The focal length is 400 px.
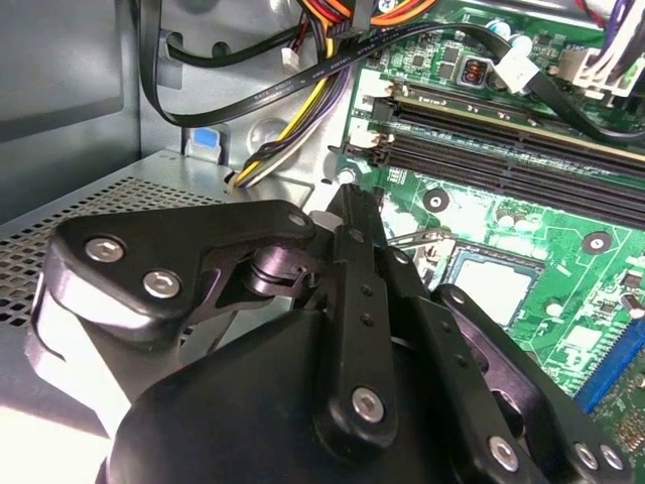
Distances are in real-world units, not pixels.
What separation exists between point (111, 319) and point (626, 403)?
0.227 m

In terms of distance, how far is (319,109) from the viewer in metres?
0.169

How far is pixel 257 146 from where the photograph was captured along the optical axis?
0.672ft

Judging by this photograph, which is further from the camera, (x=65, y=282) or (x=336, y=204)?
(x=336, y=204)

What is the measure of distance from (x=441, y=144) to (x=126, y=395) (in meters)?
0.152

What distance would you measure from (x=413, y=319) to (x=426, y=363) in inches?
0.57

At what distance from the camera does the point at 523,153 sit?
17.0 cm

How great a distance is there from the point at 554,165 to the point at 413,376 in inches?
5.15

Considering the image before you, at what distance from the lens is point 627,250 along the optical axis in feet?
0.590

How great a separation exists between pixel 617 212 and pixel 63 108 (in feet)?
0.767

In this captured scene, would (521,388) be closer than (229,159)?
Yes

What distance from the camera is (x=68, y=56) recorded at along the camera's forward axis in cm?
15.3

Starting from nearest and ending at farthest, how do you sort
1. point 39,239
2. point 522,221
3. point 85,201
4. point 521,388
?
point 521,388, point 39,239, point 85,201, point 522,221

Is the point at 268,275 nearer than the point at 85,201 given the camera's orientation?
Yes

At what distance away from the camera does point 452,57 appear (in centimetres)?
15.8

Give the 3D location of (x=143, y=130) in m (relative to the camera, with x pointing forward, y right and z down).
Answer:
(0.213, -0.096, -0.059)

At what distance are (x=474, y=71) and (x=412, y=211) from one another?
0.218ft

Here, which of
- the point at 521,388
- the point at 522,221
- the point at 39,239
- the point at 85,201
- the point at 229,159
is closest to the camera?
the point at 521,388

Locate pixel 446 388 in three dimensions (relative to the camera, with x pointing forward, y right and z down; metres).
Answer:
(0.076, 0.024, 0.028)

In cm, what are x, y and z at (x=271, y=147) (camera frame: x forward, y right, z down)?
(17.4, -2.2, -4.0)

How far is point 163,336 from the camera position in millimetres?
69

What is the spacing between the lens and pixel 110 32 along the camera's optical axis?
0.564 ft

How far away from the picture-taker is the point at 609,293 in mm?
191
